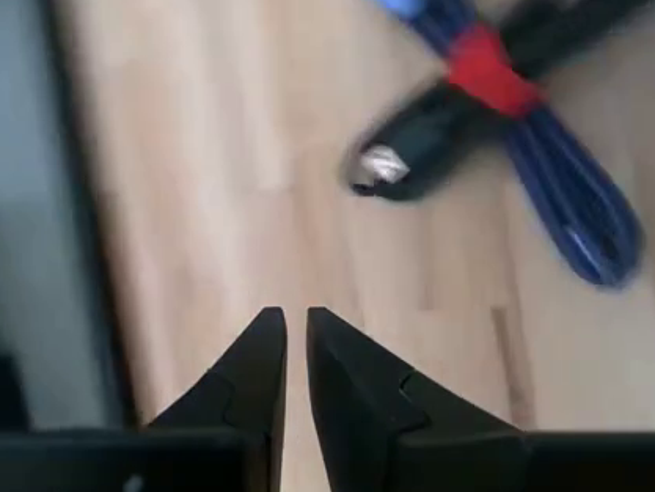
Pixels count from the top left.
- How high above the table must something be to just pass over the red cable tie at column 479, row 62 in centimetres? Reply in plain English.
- Its top is 4.1 centimetres up.
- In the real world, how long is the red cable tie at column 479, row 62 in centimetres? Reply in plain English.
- around 3.4 centimetres
